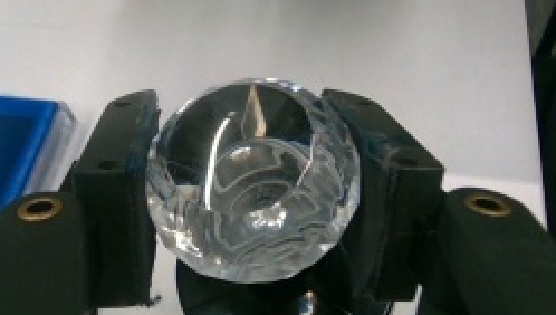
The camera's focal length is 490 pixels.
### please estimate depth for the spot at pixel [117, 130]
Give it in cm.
9.0 cm

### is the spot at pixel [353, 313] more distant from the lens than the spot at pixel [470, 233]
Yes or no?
yes

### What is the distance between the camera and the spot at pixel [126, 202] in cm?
7.7 cm

